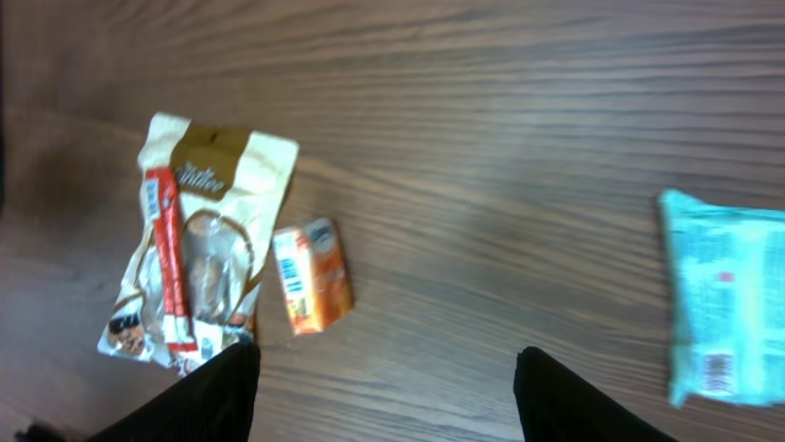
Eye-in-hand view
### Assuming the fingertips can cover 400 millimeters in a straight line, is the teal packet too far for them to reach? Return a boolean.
False

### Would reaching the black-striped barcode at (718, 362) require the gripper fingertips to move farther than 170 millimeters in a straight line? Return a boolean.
True

